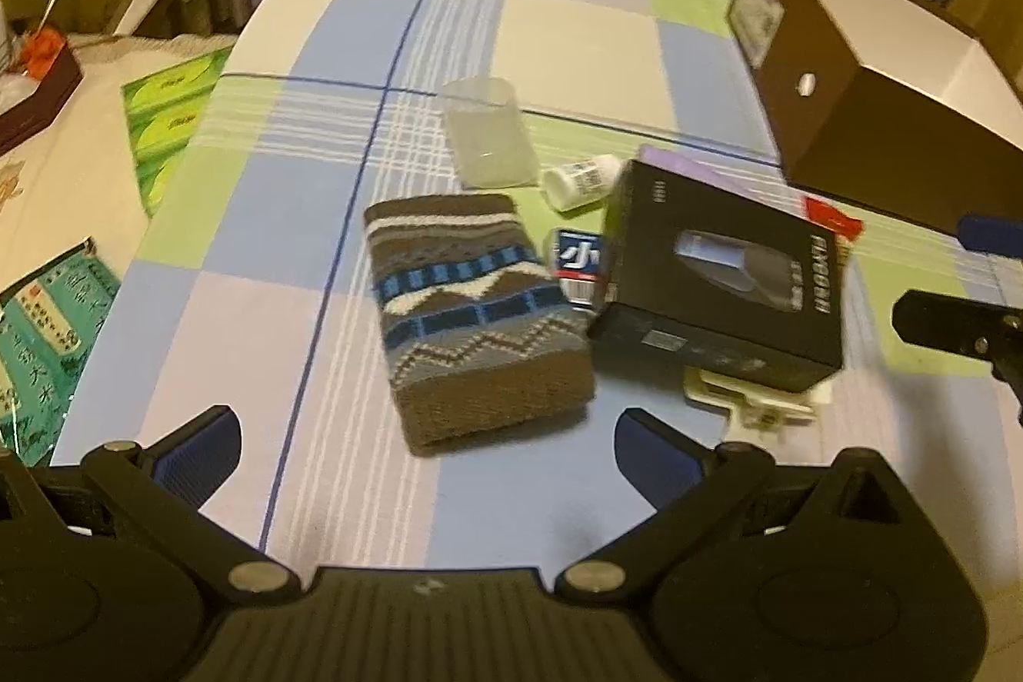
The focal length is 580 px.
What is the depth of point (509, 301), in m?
0.26
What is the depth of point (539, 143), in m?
0.38
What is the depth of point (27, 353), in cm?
51.4
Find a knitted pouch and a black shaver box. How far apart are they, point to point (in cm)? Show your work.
Knitted pouch: pixel (483, 338), depth ≈ 25.6 cm
Black shaver box: pixel (727, 283), depth ≈ 23.1 cm
Gap in the image plane ≈ 11.1 cm
Depth gap = 25.6 − 23.1 = 2.5 cm
Total distance = √(gap in the image plane² + depth gap²) = √(11.1² + 2.5²) = 11.4 cm
